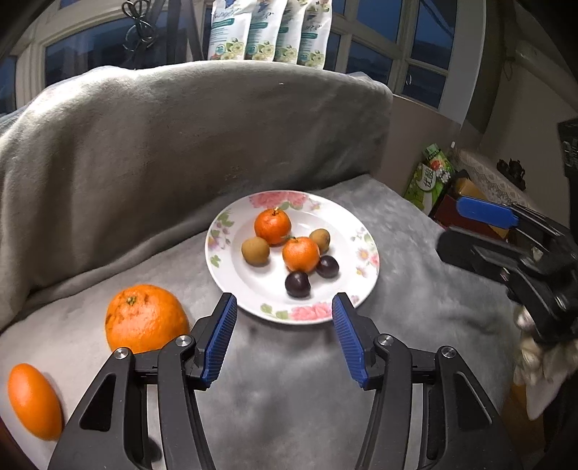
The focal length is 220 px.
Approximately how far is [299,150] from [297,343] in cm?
23.6

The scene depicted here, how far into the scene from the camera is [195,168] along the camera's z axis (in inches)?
8.17

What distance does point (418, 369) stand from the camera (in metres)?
0.06

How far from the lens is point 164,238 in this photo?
0.23m

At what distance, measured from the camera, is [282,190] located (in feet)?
0.92

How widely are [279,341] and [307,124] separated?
0.26 m

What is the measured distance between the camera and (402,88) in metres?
1.36

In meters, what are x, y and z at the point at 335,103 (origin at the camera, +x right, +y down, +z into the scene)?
(0.071, -0.191, 0.265)

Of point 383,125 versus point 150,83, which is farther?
point 383,125

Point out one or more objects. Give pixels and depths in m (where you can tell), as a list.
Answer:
- big orange [146,318]: 0.123 m
- grey blanket [281,397]: 0.140 m
- oval orange fruit [34,401]
- floral plate [365,285]: 0.194 m

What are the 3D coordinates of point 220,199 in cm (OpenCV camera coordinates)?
(-8.0, -5.1, 26.6)

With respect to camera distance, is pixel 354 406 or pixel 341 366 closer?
pixel 354 406

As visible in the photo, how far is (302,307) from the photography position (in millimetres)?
181

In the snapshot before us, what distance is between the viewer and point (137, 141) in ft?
0.47

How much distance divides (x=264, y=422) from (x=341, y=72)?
5.053 ft

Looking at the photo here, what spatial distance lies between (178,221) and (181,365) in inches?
8.28

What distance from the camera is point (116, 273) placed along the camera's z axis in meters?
0.20

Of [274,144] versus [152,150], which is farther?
[274,144]
